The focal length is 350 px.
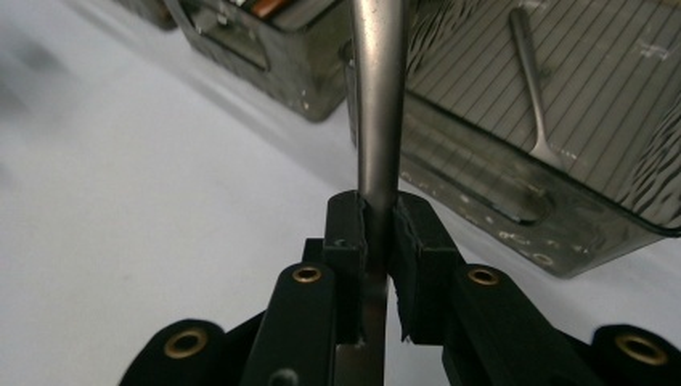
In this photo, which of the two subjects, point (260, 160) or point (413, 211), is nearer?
point (413, 211)

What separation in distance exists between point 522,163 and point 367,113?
8.1cm

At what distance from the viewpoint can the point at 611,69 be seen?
0.240 m

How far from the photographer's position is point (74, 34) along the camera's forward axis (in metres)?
0.323

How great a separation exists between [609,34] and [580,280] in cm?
19.2

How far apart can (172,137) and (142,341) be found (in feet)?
0.454

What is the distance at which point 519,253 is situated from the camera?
0.618 ft

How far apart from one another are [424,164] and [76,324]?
218mm

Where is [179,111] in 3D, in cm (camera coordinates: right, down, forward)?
(-12.3, -6.2, 26.5)

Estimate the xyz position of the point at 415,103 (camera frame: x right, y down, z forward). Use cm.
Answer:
(3.3, -4.0, 15.5)

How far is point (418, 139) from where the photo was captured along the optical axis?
17.4 cm

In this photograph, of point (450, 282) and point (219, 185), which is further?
point (219, 185)

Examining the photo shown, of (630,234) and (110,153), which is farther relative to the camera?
(110,153)

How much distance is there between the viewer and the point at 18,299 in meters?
0.211

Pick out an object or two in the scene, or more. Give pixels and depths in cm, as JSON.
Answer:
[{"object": "metal utensil", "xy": [534, 97], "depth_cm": 23.4}]

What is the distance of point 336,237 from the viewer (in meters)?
0.076

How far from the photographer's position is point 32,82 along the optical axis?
299 mm

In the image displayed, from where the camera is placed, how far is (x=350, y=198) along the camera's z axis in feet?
0.309
